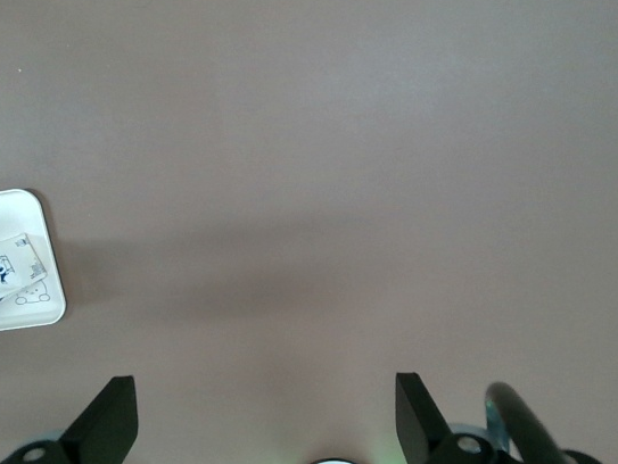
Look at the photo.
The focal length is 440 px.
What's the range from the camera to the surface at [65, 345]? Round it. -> About 71 centimeters.
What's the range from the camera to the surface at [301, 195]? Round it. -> About 64 centimeters.
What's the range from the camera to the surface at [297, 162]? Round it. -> About 63 centimeters.
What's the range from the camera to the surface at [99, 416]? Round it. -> About 12 centimeters.
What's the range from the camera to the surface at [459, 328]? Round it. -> About 67 centimeters.
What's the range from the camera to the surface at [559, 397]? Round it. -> About 68 centimeters.
